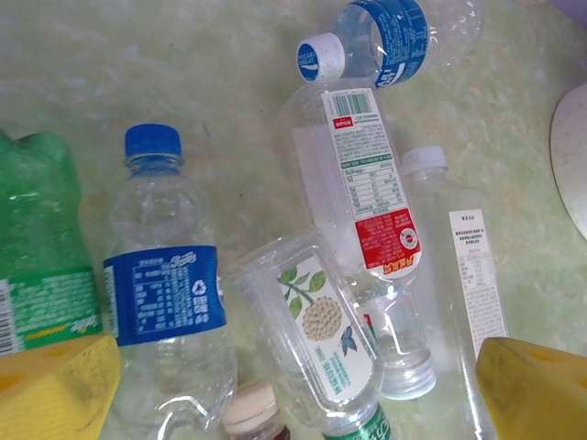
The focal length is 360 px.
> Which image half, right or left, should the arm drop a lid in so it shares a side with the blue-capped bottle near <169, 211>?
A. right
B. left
B
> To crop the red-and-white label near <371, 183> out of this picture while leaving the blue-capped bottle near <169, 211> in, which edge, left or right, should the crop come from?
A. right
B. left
A
